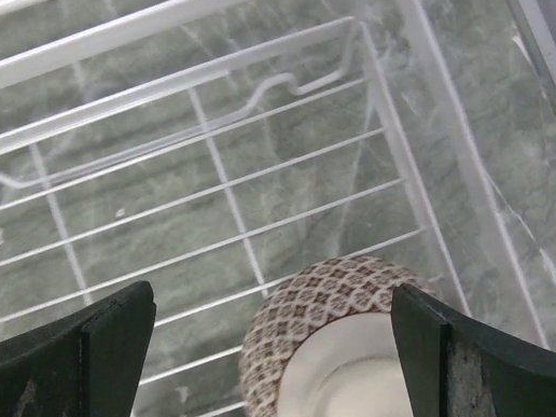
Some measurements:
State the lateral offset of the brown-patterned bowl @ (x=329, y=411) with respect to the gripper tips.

1.8 centimeters to the right

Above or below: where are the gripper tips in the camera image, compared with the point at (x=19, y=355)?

above

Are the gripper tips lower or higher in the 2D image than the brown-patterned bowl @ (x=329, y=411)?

higher

